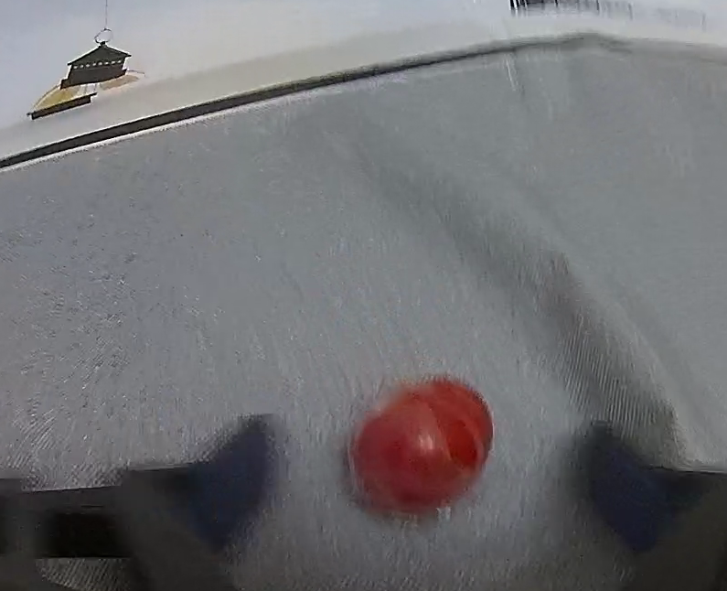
1. how far away is point 697,82 from point 321,225
Report lengths in m. Tell me briefly.
~0.175 m
2. checking depth order, point 147,562 or point 697,82 nearer the camera? Tell me briefly.
Looks like point 147,562.
3. I'm trying to tell which is farther from the camera, point 377,568 or point 55,299. Tell me briefly.
Probably point 55,299.
4. What is the distance between the camera and point 38,467, in m? Tell me briefly.
Looks like 0.158 m.
